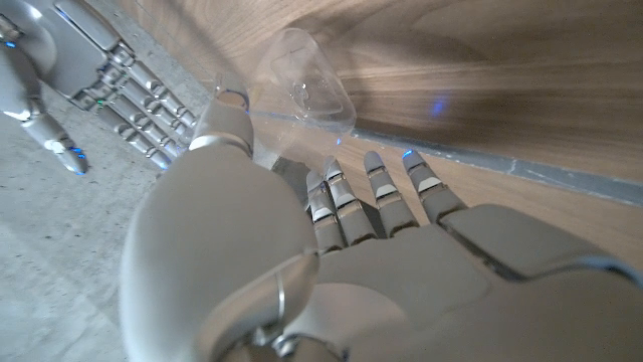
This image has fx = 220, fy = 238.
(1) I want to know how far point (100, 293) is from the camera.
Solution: Its depth is about 783 millimetres.
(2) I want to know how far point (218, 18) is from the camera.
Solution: Its depth is about 263 millimetres.
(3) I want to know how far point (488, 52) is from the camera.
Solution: Its depth is about 105 millimetres.
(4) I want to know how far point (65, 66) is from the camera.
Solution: Its depth is about 224 millimetres.
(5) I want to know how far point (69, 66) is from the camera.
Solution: Its depth is about 225 millimetres.
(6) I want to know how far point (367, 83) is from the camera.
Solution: Its depth is about 181 millimetres.
